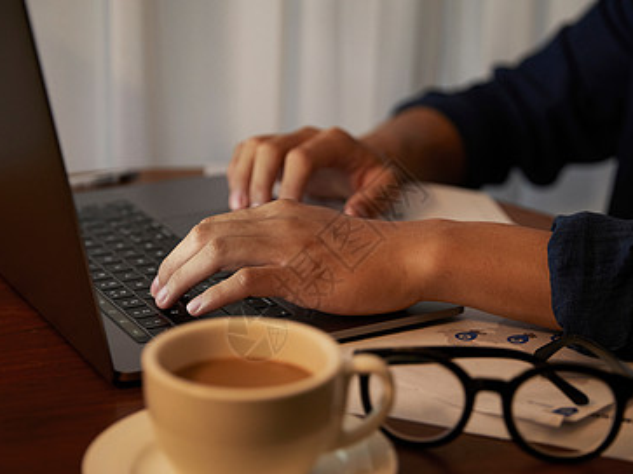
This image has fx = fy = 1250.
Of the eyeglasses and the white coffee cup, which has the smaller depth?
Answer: the white coffee cup
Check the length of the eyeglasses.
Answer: about 5.5 in
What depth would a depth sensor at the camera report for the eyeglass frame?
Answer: about 24.8 in
